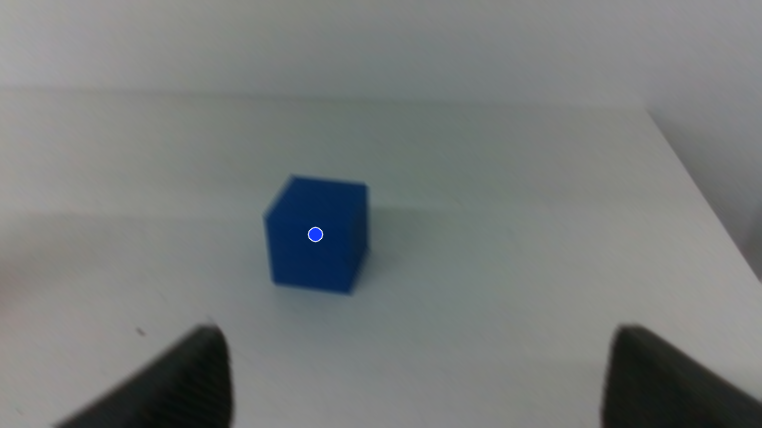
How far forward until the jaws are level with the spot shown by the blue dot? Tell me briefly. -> About 0.229 metres.
